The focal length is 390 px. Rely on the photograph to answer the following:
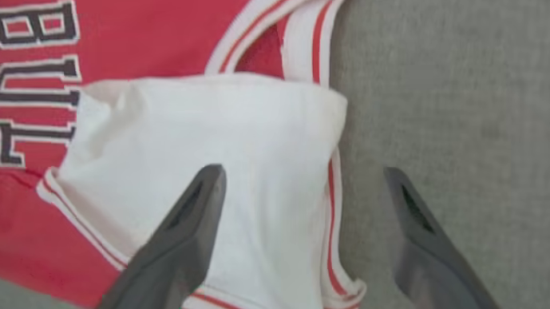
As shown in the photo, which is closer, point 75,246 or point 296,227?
point 296,227

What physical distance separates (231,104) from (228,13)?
0.044 metres

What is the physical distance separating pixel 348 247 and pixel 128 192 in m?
0.101

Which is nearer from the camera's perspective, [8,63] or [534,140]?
[534,140]

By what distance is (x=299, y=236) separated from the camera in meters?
0.158

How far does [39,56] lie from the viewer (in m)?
0.221

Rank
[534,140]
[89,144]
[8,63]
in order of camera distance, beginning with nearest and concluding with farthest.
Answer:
[534,140]
[89,144]
[8,63]

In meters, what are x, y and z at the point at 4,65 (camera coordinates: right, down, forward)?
(-0.156, -0.052, 0.233)

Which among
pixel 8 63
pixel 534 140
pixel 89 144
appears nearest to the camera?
pixel 534 140

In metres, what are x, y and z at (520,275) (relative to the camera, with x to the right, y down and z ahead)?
(0.094, 0.046, 0.147)

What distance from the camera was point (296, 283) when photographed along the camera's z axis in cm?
15.9

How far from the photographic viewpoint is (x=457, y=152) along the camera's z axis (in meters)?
0.152

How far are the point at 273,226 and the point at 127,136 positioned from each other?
0.080 m

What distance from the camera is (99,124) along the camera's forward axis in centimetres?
18.3

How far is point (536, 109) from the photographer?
0.143m

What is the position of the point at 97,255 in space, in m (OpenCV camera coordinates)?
(-0.085, 0.048, 0.202)

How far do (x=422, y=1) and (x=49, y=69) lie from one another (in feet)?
0.633

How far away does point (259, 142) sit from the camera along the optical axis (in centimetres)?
16.2

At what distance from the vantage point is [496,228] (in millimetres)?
149

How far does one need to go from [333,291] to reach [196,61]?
0.116 m

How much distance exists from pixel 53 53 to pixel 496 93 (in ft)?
0.720

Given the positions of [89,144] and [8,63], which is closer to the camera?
[89,144]

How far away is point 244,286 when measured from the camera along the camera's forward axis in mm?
171
